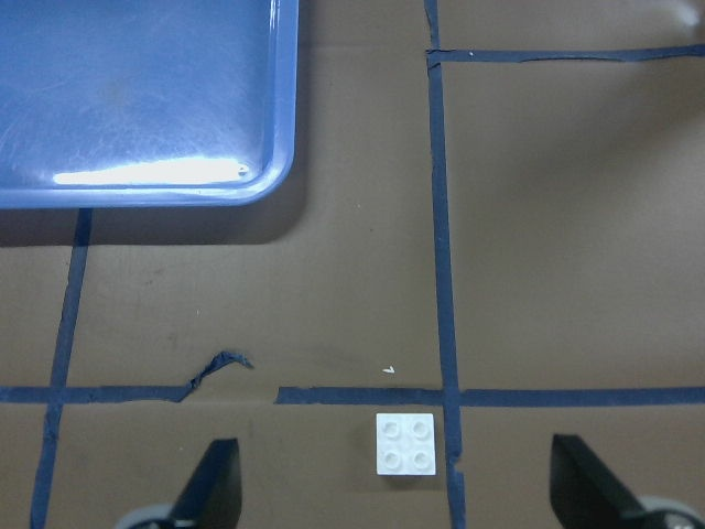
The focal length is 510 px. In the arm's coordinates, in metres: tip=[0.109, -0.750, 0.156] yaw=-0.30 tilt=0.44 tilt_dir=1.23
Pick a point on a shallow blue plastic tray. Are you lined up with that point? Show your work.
Shallow blue plastic tray: at (138, 101)
Where the gripper would land: (375, 444)
Gap right in the picture ≈ -0.161 m
Gap up in the picture ≈ 0.237 m
Picture right, in the arm's axes = (cos(yaw), sin(yaw)) = (cos(-0.30), sin(-0.30)) = (0.955, -0.296)
Picture up, in the arm's axes = (-sin(yaw), cos(yaw)) = (0.296, 0.955)
Move = gap right × picture right + gap up × picture up = -0.161 × (0.955, -0.296) + 0.237 × (0.296, 0.955) = (-0.084, 0.274) m
Goal = tip + move = (0.109, -0.750) + (-0.084, 0.274) = (0.025, -0.476) m
Distance to move = √((-0.084)² + 0.274²) = 0.287 m
Lined up (within 0.02 m)? 0.287 ≥ 0.02, so no
